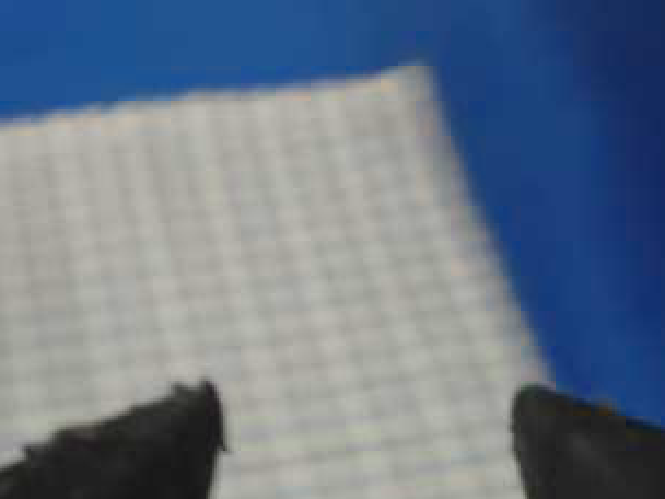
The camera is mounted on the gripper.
[INFO] est. distance the spot at (423, 178) to the spot at (143, 84) (millimetres): 118
[INFO] the spot at (480, 101) range from camera (millimetres): 575
[INFO] camera-to-spot at (189, 230) distance (millimetres): 519
[INFO] the spot at (213, 119) observed depth (millimetres): 558
[INFO] the spot at (189, 230) ↔ the spot at (213, 119) distance (millimetres): 59
[INFO] the spot at (143, 84) depth value (millimetres): 570
[INFO] depth at the spot at (427, 239) (millimetres): 524
[INFO] the spot at (423, 178) depth (millimetres): 544
